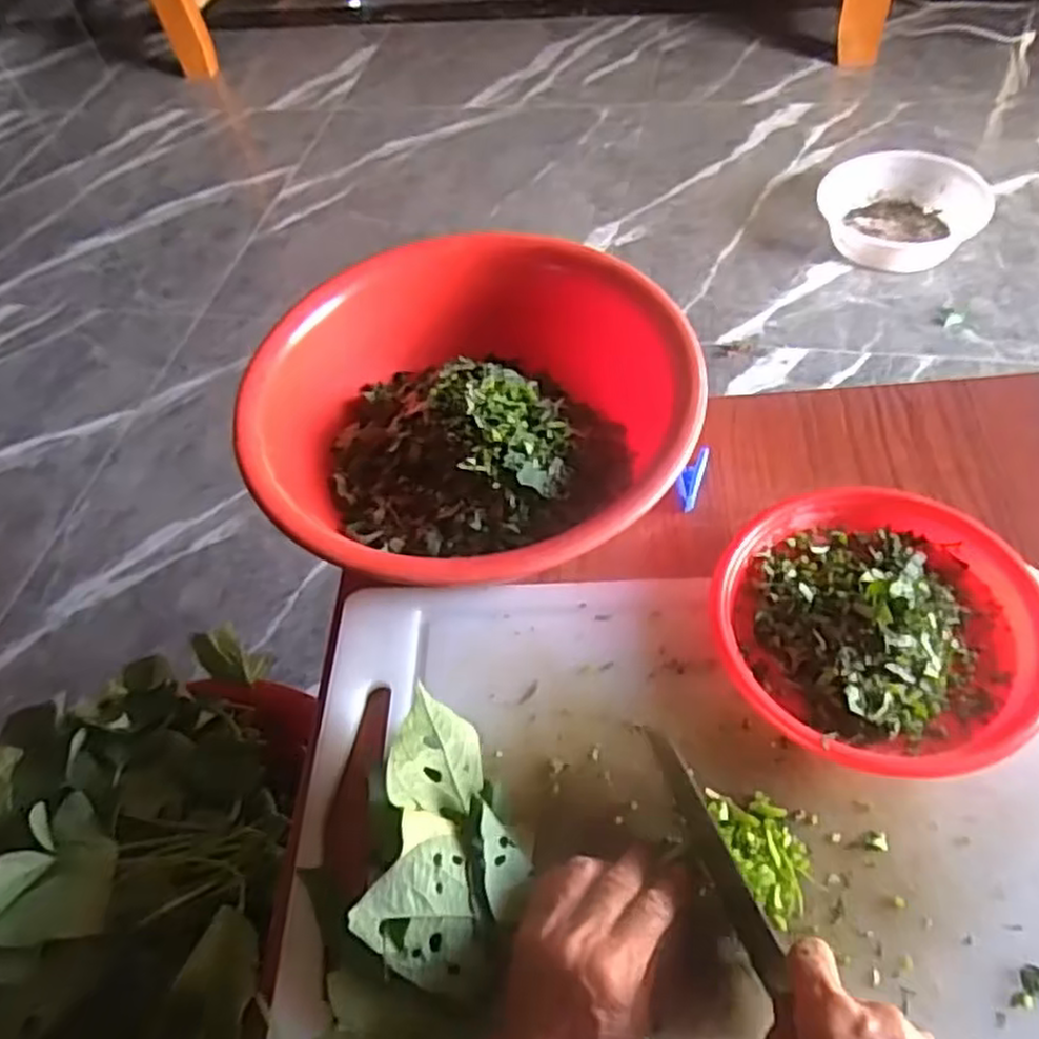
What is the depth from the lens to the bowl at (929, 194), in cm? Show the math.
Edge pixels: (817, 208), (995, 208)
Real span across the line of sight ≈ 33.7 cm
Span in pixels = 995 − 817 = 178 px
Focal length ≈ 790 px
Depth = focal length × real span ÷ span in pixels = 790 × 33.7 ÷ 178 = 149.6 cm
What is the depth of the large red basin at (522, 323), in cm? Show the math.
Edge pixels: (233, 409), (705, 409)
Real span across the line of sight ≈ 36.2 cm
Span in pixels = 705 − 233 = 472 px
Depth = focal length × real span ÷ span in pixels = 790 × 36.2 ÷ 472 = 60.6 cm
